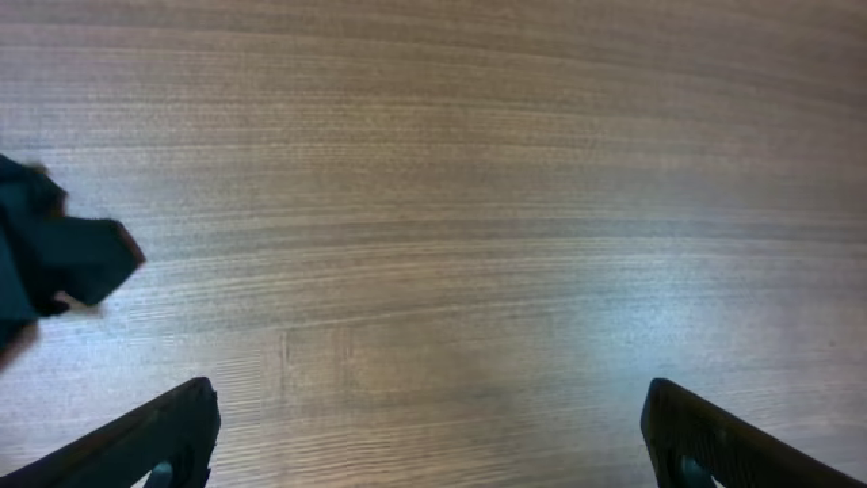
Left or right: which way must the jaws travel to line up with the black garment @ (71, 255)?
Left.
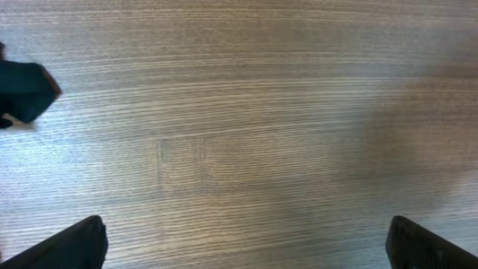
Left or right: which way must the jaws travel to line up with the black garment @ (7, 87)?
Left.
